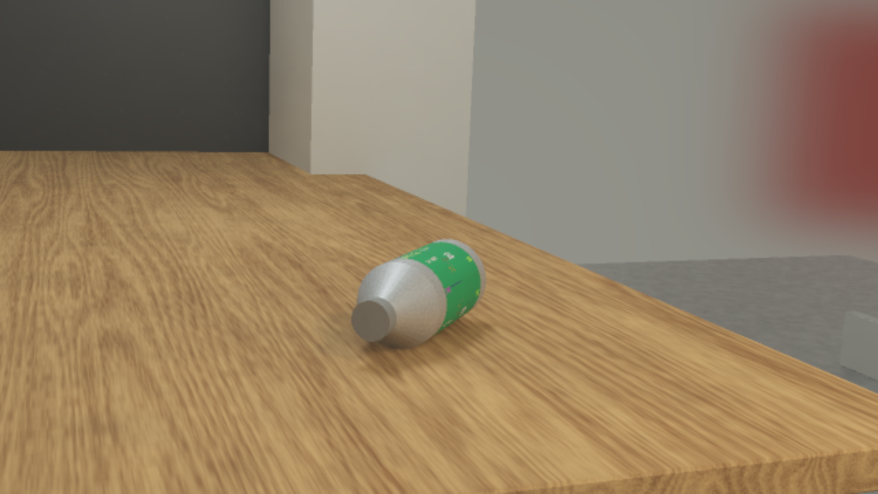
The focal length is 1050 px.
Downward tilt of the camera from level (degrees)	10
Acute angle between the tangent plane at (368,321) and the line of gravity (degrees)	0
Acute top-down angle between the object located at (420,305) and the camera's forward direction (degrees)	20
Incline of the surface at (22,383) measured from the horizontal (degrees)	0
